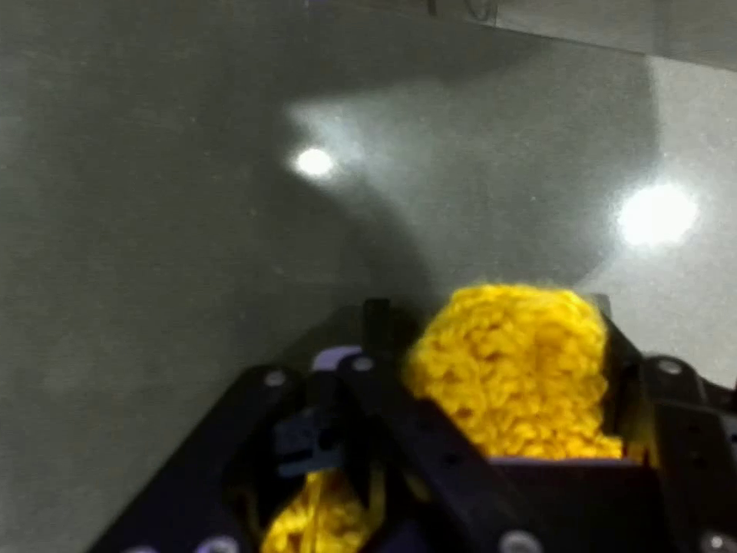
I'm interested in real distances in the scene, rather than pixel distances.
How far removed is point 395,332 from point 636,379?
7.2 centimetres

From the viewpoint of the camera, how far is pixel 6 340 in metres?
0.16

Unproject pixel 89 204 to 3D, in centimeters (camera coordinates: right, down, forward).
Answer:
(-8.1, -2.1, 16.5)

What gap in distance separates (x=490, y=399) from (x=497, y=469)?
0.175 feet

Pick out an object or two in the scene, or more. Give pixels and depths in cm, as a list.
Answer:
- cloth [520, 369]: 14.6 cm

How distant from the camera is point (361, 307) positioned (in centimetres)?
17.1

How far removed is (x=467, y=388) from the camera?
14.5cm

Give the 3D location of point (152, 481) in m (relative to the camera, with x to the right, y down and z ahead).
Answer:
(-0.034, 0.032, 0.088)

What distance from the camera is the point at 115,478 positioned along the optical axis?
6.33 inches

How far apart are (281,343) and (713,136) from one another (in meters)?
0.16

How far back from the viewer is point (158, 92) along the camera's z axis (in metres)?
0.17

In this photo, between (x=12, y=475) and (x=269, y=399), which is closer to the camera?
(x=269, y=399)

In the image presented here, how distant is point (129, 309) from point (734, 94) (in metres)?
0.21

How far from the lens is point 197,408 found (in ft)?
0.54

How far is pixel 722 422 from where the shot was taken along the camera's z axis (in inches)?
3.81

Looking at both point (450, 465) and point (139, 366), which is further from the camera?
point (139, 366)

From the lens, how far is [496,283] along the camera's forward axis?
0.576 feet

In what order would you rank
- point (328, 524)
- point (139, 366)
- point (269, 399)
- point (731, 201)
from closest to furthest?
point (269, 399) → point (328, 524) → point (139, 366) → point (731, 201)
